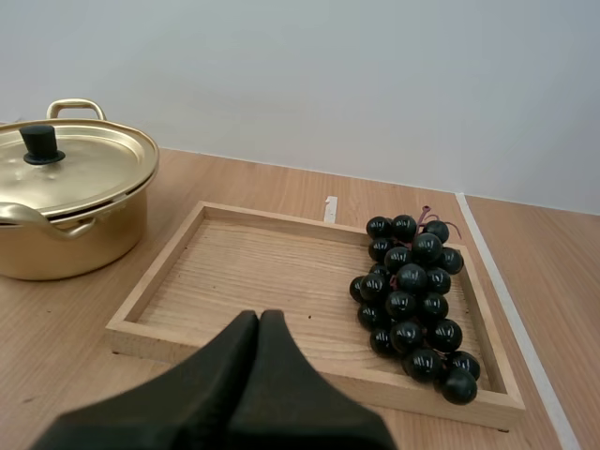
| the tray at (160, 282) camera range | 28.0 centimetres |
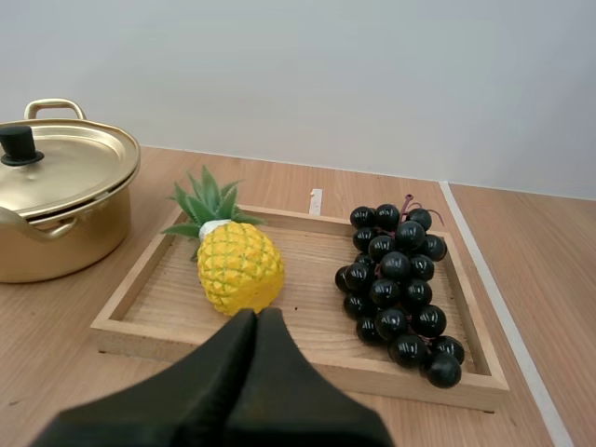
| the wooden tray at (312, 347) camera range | 24.5 centimetres |
